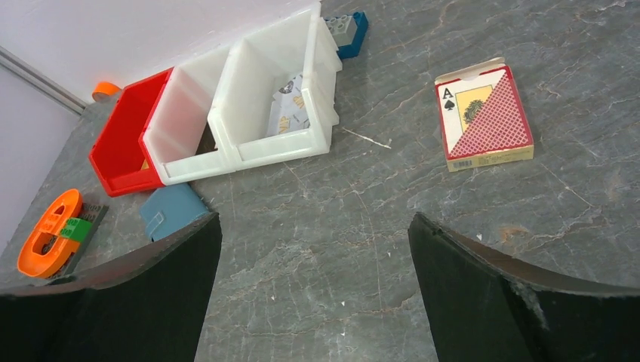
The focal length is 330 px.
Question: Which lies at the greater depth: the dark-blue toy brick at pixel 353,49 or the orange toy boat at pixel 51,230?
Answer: The orange toy boat.

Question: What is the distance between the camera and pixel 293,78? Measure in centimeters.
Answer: 45.4 centimeters.

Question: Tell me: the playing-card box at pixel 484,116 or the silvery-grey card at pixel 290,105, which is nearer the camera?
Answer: The playing-card box.

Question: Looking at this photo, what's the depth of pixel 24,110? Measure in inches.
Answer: 29.6 inches.

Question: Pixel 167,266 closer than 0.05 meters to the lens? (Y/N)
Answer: N.

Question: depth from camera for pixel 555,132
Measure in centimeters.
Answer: 26.7 centimeters.

